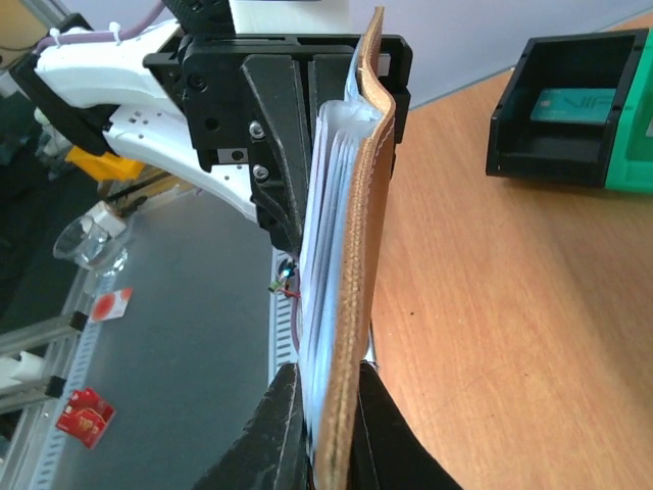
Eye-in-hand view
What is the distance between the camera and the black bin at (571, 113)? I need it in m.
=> Roughly 0.483 m from the viewpoint.
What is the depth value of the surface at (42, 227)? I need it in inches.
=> Estimated at 121.2 in.
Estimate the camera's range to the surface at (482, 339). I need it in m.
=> Somewhere near 0.399 m.
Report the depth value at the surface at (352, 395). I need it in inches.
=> Maybe 2.6 in.
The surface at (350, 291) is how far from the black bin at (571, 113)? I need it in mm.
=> Just about 534 mm.
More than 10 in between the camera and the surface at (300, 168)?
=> no
